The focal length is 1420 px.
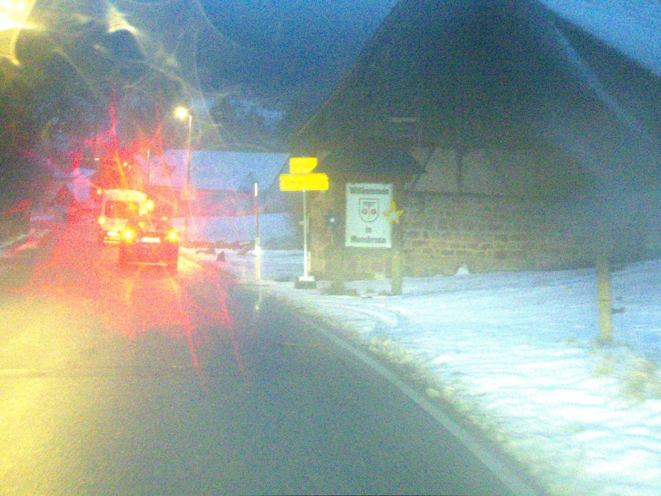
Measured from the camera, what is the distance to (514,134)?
33127mm

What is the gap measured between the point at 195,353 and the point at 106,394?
3.68 metres

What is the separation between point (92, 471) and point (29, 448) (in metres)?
1.10

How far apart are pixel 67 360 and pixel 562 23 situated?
21.0m

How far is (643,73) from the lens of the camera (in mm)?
32340

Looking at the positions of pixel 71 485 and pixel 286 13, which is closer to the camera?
pixel 71 485

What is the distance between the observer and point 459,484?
27.1ft

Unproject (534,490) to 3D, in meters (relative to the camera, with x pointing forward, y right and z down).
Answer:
(8.06, 1.17, 1.37)

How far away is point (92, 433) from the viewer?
390 inches

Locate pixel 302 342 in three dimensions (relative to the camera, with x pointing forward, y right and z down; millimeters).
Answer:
(31000, -607, 2065)

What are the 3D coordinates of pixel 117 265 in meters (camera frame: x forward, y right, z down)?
(40.33, -6.04, 0.49)

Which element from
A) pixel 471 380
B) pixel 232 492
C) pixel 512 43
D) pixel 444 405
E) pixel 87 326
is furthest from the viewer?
pixel 512 43

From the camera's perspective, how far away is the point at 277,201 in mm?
30976

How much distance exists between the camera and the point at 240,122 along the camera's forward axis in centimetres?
3083

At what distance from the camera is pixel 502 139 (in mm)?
33214

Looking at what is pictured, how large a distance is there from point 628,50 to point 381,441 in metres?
24.5

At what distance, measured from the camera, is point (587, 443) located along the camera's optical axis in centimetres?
921

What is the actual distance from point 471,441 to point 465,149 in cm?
2442

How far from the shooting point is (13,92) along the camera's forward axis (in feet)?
124

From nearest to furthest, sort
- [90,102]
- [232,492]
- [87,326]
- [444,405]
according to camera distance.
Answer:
1. [232,492]
2. [444,405]
3. [87,326]
4. [90,102]

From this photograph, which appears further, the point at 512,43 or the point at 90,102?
the point at 90,102

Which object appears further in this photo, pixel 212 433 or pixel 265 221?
pixel 265 221

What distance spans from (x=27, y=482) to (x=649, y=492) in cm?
346
